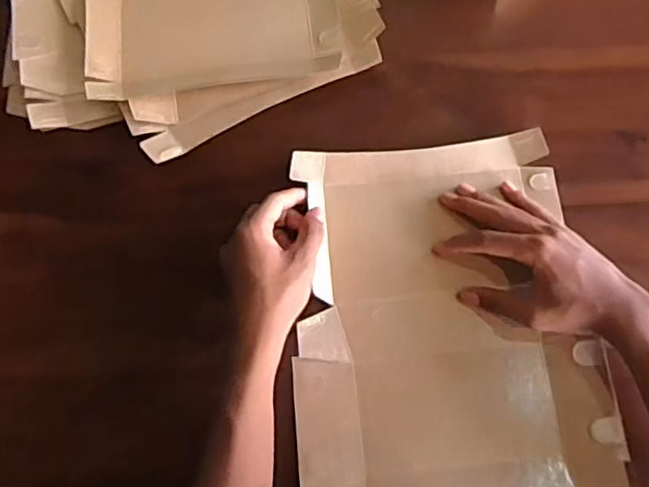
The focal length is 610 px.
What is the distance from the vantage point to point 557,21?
63.7cm

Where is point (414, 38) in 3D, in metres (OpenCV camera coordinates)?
(0.090, -0.201, 0.586)

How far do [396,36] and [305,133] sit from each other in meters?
0.13

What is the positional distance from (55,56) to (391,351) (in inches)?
16.20

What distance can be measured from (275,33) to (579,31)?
0.33m

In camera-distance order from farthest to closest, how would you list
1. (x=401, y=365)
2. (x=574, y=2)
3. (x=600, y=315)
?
(x=574, y=2)
(x=401, y=365)
(x=600, y=315)

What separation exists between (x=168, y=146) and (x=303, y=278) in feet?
0.61

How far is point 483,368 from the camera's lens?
1.670ft

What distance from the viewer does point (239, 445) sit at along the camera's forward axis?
420mm

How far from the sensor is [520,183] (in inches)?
21.56

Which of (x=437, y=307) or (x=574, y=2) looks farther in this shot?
(x=574, y=2)

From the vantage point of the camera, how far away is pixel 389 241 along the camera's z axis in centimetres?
53.9

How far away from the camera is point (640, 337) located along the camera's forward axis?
1.466 ft

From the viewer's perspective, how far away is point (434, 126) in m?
0.57

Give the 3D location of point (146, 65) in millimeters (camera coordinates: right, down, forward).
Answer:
(-165, -167, 576)

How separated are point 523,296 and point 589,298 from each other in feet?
0.16

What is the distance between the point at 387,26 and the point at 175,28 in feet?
0.67

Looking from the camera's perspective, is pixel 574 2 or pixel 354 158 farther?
pixel 574 2

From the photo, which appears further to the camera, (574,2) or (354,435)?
(574,2)

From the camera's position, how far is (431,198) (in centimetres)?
54.6

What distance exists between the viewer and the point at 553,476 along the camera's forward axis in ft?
1.58

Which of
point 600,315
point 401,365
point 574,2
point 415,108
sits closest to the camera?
point 600,315

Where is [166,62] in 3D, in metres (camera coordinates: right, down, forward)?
(-0.147, -0.171, 0.580)
